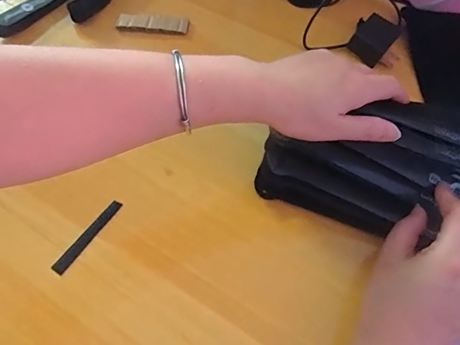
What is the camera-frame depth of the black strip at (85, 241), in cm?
33.2
